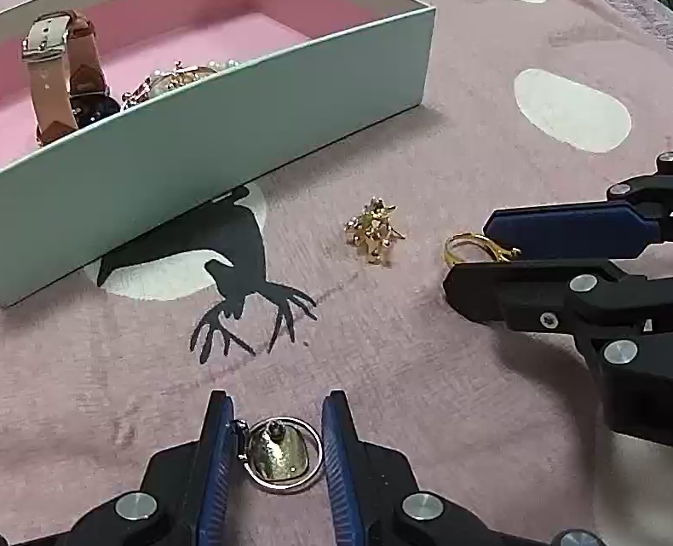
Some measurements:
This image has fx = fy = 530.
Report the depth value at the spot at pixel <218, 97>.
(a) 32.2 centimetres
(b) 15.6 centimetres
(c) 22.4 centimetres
(b)
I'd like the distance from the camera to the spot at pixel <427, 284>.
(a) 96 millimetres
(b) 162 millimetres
(b)
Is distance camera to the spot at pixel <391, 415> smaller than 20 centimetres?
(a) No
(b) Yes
(b)
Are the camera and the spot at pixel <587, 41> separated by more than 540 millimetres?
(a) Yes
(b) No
(b)
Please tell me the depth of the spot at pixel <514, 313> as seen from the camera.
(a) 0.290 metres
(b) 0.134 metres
(b)
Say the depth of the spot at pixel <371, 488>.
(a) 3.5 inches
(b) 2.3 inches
(a)
